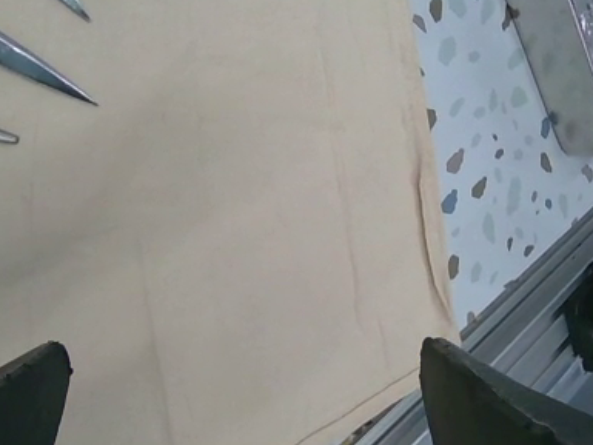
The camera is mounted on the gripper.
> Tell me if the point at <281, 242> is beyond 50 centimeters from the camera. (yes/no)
No
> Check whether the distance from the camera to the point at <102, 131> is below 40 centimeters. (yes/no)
Yes
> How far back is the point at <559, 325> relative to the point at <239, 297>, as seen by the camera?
About 19.1 centimeters
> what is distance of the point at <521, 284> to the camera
About 44.5 centimeters
